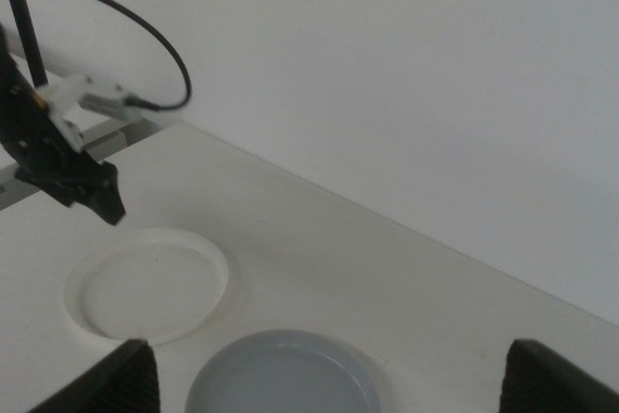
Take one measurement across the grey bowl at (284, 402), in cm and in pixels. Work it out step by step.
Physical size ≈ 18.1 cm
Edges: (190, 391), (376, 391)
Size in the image = 376 − 190 = 186 px
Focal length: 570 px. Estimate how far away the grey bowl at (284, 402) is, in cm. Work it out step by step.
Distance = focal length × physical size / size in the image = 570 × 18.1 / 186 = 55.5 cm
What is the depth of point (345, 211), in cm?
78.4
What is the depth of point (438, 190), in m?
0.716
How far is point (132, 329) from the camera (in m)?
0.630
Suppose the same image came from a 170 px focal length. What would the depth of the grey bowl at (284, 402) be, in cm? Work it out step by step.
Distance = focal length × physical size / size in the image = 170 × 18.1 / 186 = 16.5 cm
